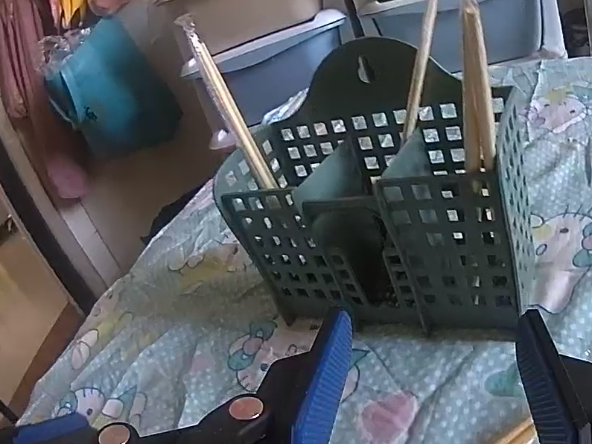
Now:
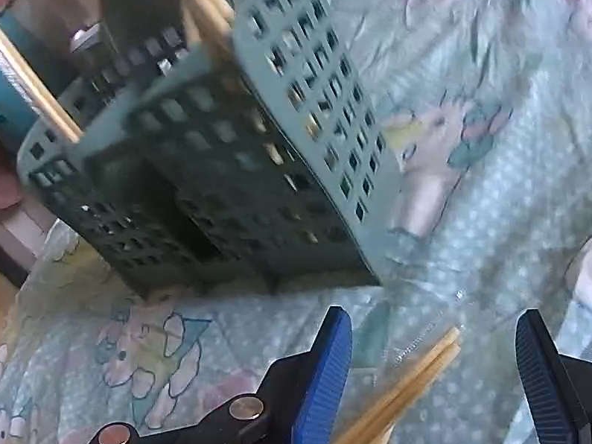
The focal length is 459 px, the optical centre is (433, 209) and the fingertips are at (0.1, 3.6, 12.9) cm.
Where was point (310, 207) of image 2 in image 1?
[494, 279]
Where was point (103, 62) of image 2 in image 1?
[300, 120]
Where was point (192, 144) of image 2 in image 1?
[421, 218]
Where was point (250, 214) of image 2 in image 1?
[441, 276]
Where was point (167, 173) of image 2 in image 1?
[390, 233]
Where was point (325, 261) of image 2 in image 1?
[482, 320]
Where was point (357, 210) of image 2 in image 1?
[522, 286]
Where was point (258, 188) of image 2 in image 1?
[457, 258]
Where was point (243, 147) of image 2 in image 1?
[463, 228]
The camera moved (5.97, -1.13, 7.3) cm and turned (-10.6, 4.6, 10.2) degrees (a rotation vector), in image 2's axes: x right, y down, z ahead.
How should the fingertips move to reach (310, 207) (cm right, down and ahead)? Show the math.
Match in image 1: (494, 279)
Lens distortion: small
Without the rotation = (494, 279) rotated by (10.6, -4.6, -10.2) degrees = (460, 185)
Parallax in x = 460 − 310 = 150 px
Pixels from centre = 460 − 433 = 27 px
Depth = (focal length × move right − pixels from centre × move ahead) ÷ parallax = (459 × 5.97 − 27 × 7.3) ÷ 150 = (2740.23 − 197.1) ÷ 150 = 2543.13 ÷ 150 = 17.0 cm
Right of the camera ≈ -4.7 cm
Down from the camera ≈ -0.1 cm
From the fingertips = (right, down, depth) − fingertips = (-4.7, -0.1, 17.0) − (0.1, 3.6, 12.9) = (-4.8, -3.7, 4.1) cm
Would the fingertips close on that exact spot? no
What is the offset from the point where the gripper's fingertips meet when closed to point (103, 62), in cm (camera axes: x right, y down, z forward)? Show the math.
Match in image 1: (300, 120)
Lens distortion: too large to triangulate
Depth ≈ 19.7 cm
Right of the camera ≈ -18.4 cm
Down from the camera ≈ -8.1 cm
From the fingertips = (right, down, depth) − fingertips = (-18.4, -8.1, 19.7) − (0.1, 3.6, 12.9) = (-18.5, -11.7, 6.8) cm
Would the fingertips close on that exact spot? no
